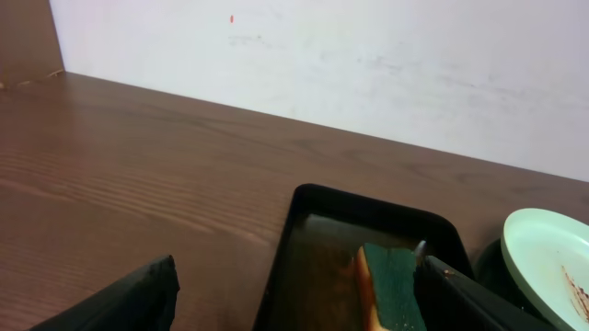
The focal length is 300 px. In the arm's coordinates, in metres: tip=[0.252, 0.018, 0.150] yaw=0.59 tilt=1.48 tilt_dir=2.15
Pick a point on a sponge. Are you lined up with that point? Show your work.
Sponge: pixel (391, 285)
Spot straight below the gripper: below the image
Error right in the image ≈ 0.111 m
Error up in the image ≈ 0.108 m
Image right, in the arm's axes = (cos(yaw), sin(yaw)) = (cos(0.59), sin(0.59)) = (0.831, 0.556)
Image up, in the arm's axes = (-sin(yaw), cos(yaw)) = (-0.556, 0.831)
Move = error right * image right + error up * image up = 0.111 * (0.831, 0.556) + 0.108 * (-0.556, 0.831) = (0.032, 0.151) m
Goal = tip + move = (0.252, 0.018) + (0.032, 0.151) = (0.284, 0.169) m
Length of the move = sqrt(0.032^2 + 0.151^2) = 0.154 m
Lined up (within 0.02 m)? 0.154 >= 0.02, so no
